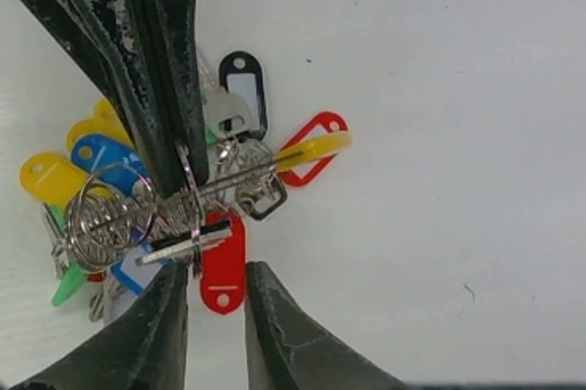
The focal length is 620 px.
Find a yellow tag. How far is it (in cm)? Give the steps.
Position in the image: (50, 175)
Opposite edges: (35, 198), (67, 158)
Span in pixels = √((67 − 35)² + (198 − 158)²) = 51 px
True span ≈ 2.2 cm
Distance = focal length × true span / span in pixels = 620 × 2.2 / 51 = 26.7 cm
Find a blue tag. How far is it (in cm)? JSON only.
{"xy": [94, 152], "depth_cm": 27.6}
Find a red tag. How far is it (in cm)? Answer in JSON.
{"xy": [325, 121], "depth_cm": 32.2}
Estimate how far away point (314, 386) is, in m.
0.077
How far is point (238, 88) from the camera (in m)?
0.311
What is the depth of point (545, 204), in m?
0.353
